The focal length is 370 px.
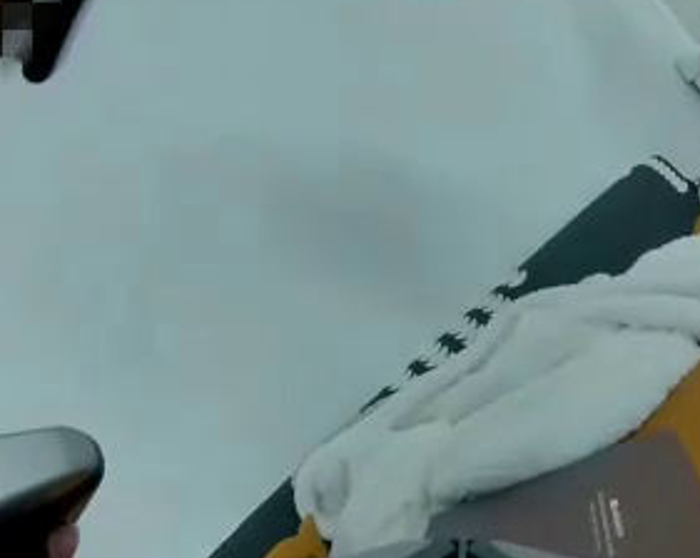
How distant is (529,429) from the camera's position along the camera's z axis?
27.7 cm

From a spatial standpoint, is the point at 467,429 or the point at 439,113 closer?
the point at 467,429

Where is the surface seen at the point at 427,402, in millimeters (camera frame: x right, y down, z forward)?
(91, 151, 446)

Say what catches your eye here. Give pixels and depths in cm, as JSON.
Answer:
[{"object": "book", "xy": [643, 521], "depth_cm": 14.8}]

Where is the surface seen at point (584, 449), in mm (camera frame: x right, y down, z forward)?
(179, 131, 237)

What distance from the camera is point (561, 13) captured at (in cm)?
77.2

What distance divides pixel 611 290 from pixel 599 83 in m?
0.676

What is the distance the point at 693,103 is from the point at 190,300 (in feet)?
4.214

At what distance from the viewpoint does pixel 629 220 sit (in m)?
0.588

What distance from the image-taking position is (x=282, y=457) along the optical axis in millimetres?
555

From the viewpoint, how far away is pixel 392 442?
1.383 ft

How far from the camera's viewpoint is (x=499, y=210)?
2.142ft

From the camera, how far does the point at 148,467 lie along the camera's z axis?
54.8 centimetres

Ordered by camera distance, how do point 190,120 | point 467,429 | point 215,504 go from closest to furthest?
point 467,429
point 215,504
point 190,120

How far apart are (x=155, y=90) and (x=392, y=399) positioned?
666mm

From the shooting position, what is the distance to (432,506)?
32.2 centimetres

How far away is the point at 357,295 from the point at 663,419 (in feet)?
1.523

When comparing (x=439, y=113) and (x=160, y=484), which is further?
(x=439, y=113)
